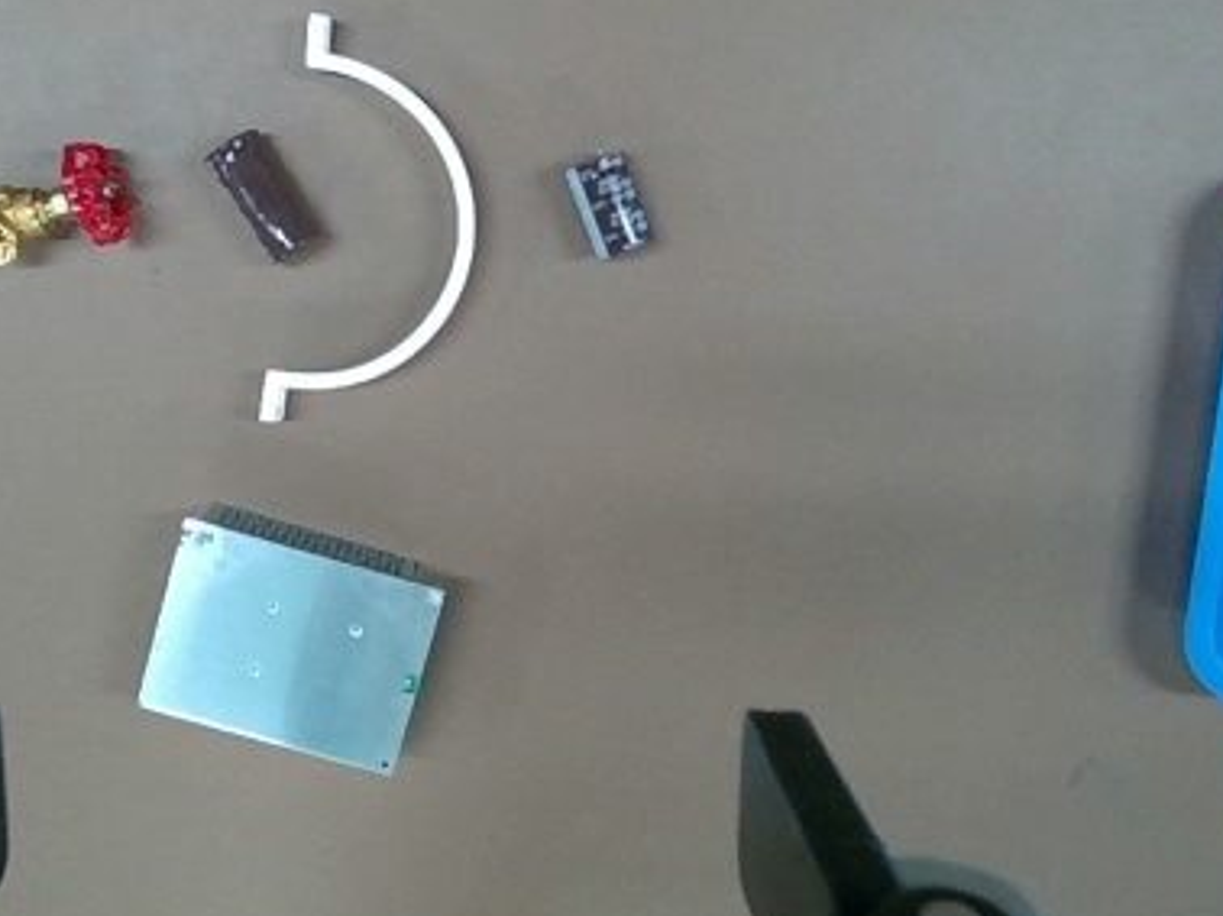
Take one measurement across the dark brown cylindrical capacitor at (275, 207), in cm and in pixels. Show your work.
Actual span ≈ 6.3 cm
Edge pixels: (230, 139), (303, 249)
Span in the image = sqrt((303 - 230)^2 + (249 - 139)^2) = 132 px
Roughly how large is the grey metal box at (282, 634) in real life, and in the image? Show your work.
Actual span ≈ 12.8 cm
Edge pixels: (165, 601), (420, 673)
Span in the image = sqrt((420 - 165)^2 + (673 - 601)^2) = 265 px
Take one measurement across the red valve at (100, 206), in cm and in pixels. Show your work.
Actual span ≈ 4.9 cm
Edge pixels: (87, 143), (109, 244)
Span in the image = sqrt((109 - 87)^2 + (244 - 143)^2) = 103 px
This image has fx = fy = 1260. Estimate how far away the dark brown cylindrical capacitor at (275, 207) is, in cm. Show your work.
Distance from the camera = focal length * actual span / span in the image = 1260 * 6.3 / 132 = 60.1 cm
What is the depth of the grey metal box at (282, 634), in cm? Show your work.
Distance from the camera = focal length * actual span / span in the image = 1260 * 12.8 / 265 = 60.9 cm
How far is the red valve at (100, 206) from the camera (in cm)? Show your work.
Distance from the camera = focal length * actual span / span in the image = 1260 * 4.9 / 103 = 59.9 cm
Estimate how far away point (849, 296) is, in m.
0.623
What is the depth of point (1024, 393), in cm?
62.7
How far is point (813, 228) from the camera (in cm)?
62.1
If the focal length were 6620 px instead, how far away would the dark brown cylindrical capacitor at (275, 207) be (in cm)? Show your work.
Distance from the camera = focal length * actual span / span in the image = 6620 * 6.3 / 132 = 316.0 cm
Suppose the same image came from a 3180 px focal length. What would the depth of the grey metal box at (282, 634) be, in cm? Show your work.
Distance from the camera = focal length * actual span / span in the image = 3180 * 12.8 / 265 = 153.6 cm
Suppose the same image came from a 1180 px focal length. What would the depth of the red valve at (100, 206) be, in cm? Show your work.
Distance from the camera = focal length * actual span / span in the image = 1180 * 4.9 / 103 = 56.1 cm
